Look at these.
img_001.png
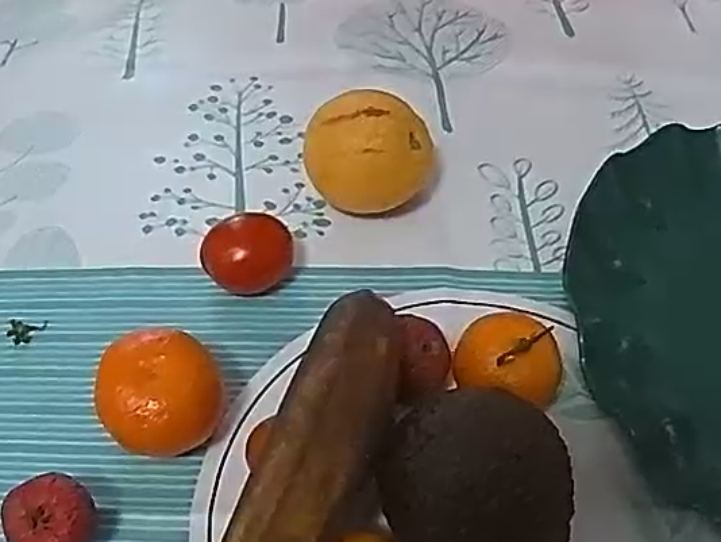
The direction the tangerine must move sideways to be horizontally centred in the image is left.
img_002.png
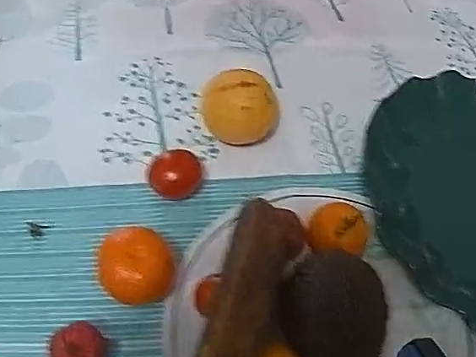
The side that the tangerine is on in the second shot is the left.
